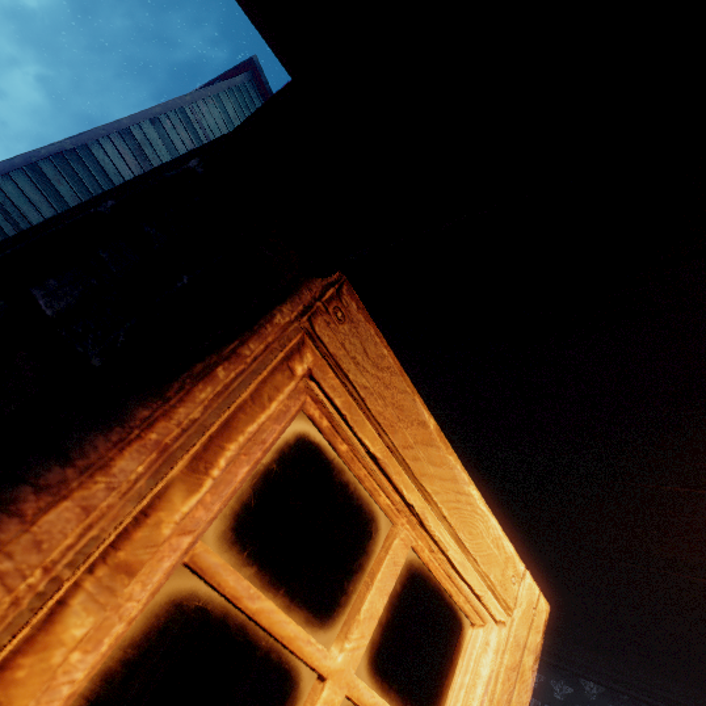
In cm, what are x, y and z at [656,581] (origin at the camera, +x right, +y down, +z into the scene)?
(298, 224, 404)

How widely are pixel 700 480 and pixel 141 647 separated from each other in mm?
4461

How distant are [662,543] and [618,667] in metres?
3.61

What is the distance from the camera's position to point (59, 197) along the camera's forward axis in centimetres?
689

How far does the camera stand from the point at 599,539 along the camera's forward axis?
4072mm

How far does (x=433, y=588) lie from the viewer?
6.15 metres

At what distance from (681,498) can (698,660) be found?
120 inches

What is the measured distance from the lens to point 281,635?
0.74m

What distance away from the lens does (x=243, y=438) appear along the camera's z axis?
0.70 m

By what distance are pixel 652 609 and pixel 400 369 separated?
5.33 metres

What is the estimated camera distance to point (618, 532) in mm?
3835

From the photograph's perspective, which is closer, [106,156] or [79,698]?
[79,698]

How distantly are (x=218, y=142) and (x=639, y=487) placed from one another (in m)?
3.90

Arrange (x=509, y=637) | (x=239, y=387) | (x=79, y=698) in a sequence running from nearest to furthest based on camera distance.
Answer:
(x=239, y=387) → (x=509, y=637) → (x=79, y=698)

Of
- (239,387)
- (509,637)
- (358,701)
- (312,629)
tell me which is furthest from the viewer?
(312,629)

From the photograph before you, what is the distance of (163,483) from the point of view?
606 millimetres

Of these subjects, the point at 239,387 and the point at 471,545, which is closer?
the point at 239,387

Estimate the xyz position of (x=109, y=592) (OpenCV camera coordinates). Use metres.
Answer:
(-0.30, 0.30, 0.55)

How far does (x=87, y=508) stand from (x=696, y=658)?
6.64m

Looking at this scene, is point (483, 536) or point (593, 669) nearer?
point (483, 536)

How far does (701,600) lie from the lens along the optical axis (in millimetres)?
3875

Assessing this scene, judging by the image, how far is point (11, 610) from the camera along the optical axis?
0.49m

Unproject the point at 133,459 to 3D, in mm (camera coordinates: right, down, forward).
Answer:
(-293, 143, 583)
